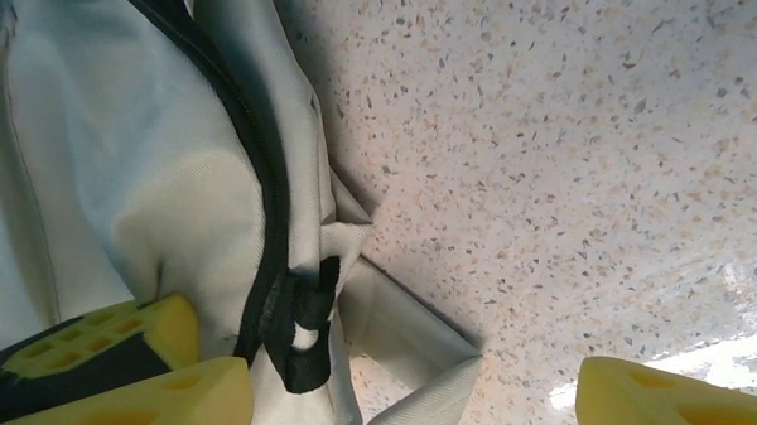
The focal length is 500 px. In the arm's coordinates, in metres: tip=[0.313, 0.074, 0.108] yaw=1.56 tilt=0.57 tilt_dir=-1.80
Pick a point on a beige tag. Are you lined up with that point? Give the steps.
Beige tag: at (404, 406)
Spot straight below the gripper: (563, 215)
Gap right in the picture: about -0.043 m
Gap up in the picture: about -0.075 m
Picture right, in the arm's axes = (cos(yaw), sin(yaw)) = (cos(1.56), sin(1.56)) = (0.011, 1.000)
Picture up, in the arm's axes = (-sin(yaw), cos(yaw)) = (-1.000, 0.011)
Move = gap right * picture right + gap up * picture up = -0.043 * (0.011, 1.000) + (-0.075) * (-1.000, 0.011) = (0.075, -0.044) m
Target = tip + move = (0.313, 0.074) + (0.075, -0.044) = (0.388, 0.030) m
Distance to move = sqrt(0.075^2 + (-0.044)^2) = 0.087 m
Lined up (within 0.02 m)? 0.087 >= 0.02, so no
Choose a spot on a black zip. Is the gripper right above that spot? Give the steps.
Black zip: at (259, 182)
Spot straight below the gripper: (563, 215)
Gap right in the picture: about -0.097 m
Gap up in the picture: about 0.010 m
Picture right, in the arm's axes = (cos(yaw), sin(yaw)) = (cos(1.56), sin(1.56)) = (0.011, 1.000)
Picture up, in the arm's axes = (-sin(yaw), cos(yaw)) = (-1.000, 0.011)
Move = gap right * picture right + gap up * picture up = -0.097 * (0.011, 1.000) + 0.010 * (-1.000, 0.011) = (-0.011, -0.097) m
Target = tip + move = (0.313, 0.074) + (-0.011, -0.097) = (0.302, -0.023) m
Distance to move = sqrt((-0.011)^2 + (-0.097)^2) = 0.098 m
Lined up (within 0.02 m)? 0.098 >= 0.02, so no
